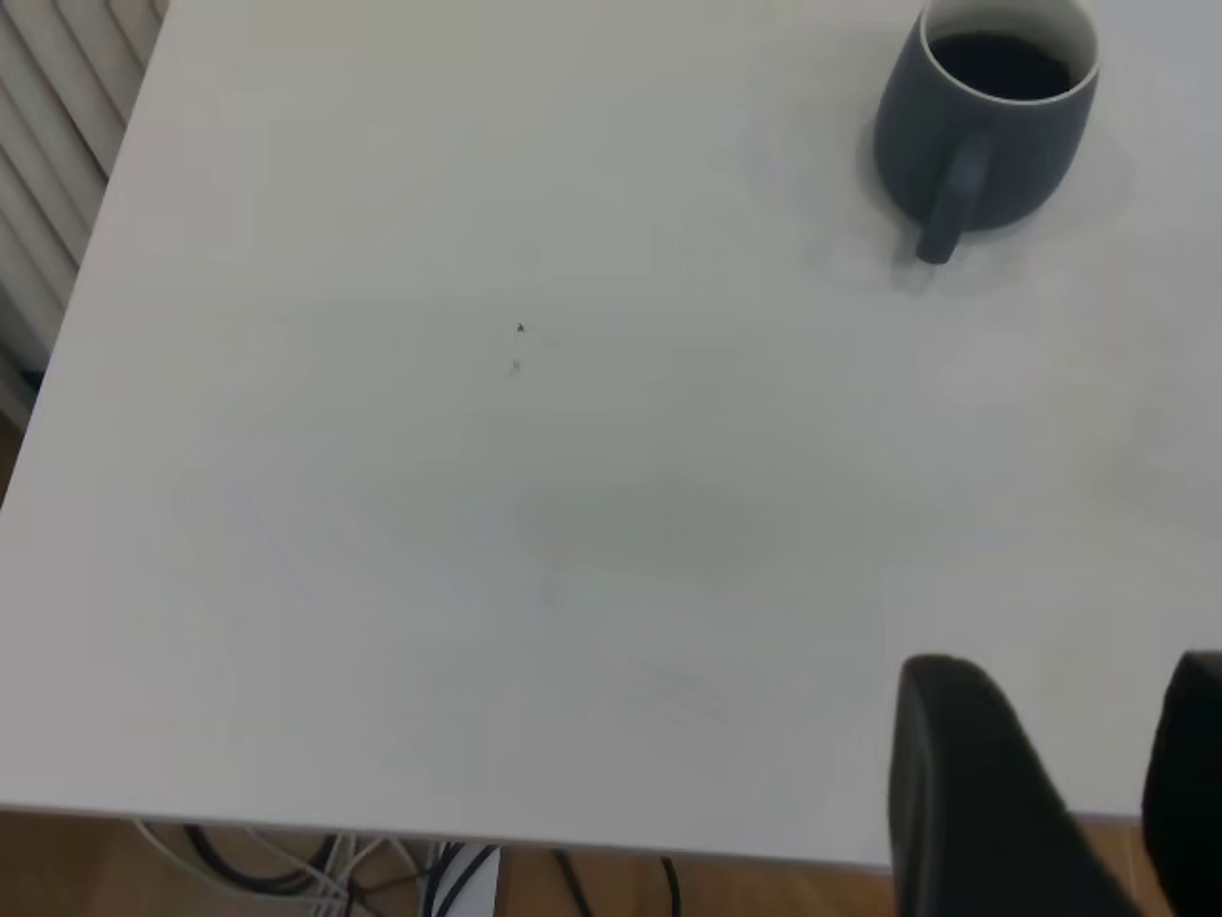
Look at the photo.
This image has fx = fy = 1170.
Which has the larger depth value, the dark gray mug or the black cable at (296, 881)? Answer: the black cable
